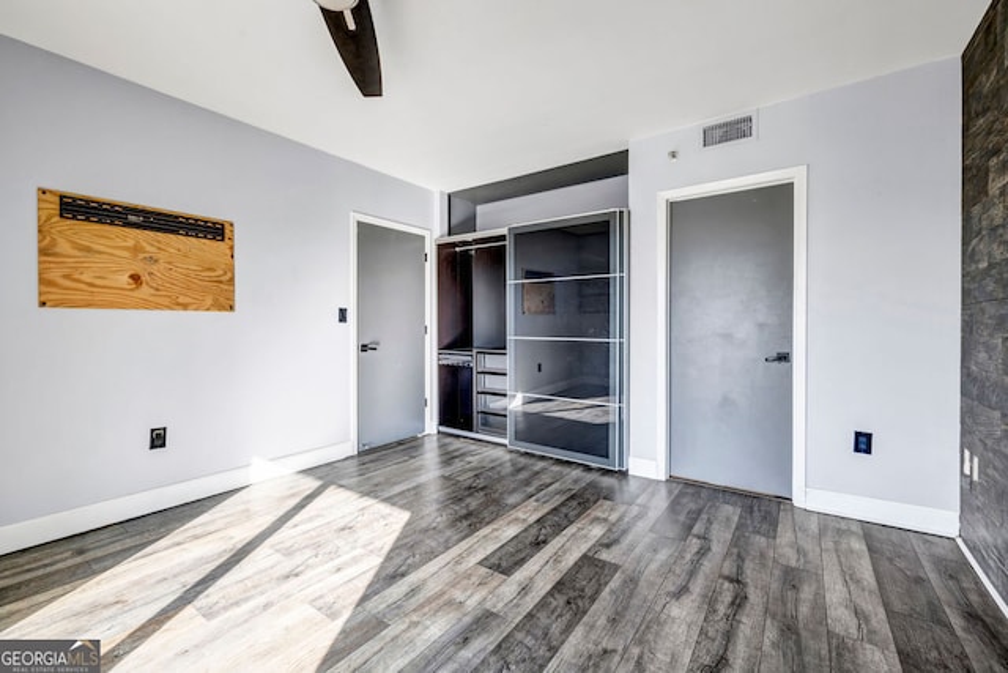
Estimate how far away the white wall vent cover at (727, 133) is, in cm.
304.7
